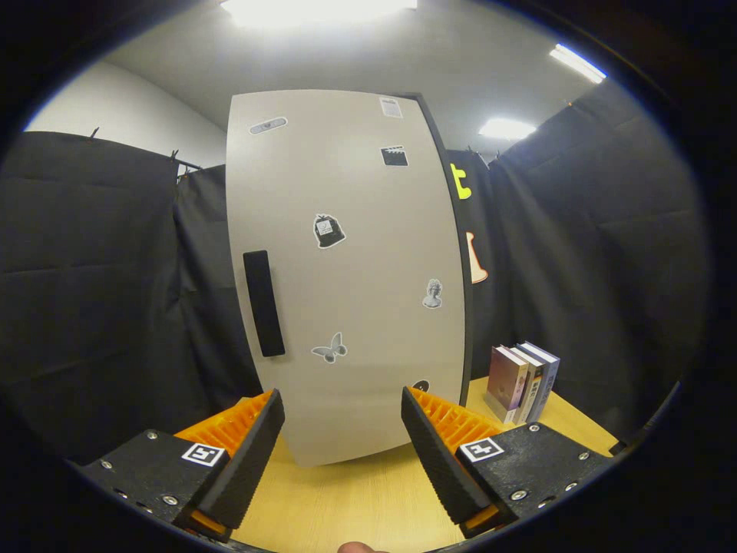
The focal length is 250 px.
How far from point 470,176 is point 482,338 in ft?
3.10

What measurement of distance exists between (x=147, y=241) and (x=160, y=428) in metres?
0.84

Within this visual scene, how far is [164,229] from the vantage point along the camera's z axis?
790mm

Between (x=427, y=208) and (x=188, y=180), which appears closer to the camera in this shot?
(x=427, y=208)

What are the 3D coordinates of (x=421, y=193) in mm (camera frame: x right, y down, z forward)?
(77, -135, 337)

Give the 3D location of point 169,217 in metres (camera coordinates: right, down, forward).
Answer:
(-0.859, -0.312, 0.820)

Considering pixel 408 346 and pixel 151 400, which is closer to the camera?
pixel 408 346

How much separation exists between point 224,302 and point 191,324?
0.19 meters

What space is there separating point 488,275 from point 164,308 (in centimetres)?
139.7

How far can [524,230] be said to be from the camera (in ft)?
3.25

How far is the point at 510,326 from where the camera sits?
1.06 meters

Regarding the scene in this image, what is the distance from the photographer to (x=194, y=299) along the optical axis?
81.9cm

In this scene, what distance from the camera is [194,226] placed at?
2.869ft

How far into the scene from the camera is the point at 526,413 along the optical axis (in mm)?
455

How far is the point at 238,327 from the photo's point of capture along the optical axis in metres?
0.83

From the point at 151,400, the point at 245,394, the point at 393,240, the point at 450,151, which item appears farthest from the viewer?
the point at 450,151

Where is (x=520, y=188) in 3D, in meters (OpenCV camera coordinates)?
(0.738, -0.487, 0.984)

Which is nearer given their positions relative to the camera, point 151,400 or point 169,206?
point 151,400

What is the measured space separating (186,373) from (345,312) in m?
0.88

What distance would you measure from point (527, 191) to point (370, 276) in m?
1.08

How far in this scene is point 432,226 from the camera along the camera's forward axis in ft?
1.13

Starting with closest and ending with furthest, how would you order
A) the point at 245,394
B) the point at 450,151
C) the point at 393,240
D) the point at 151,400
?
the point at 393,240, the point at 151,400, the point at 245,394, the point at 450,151

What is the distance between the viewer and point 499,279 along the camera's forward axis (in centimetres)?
109.1
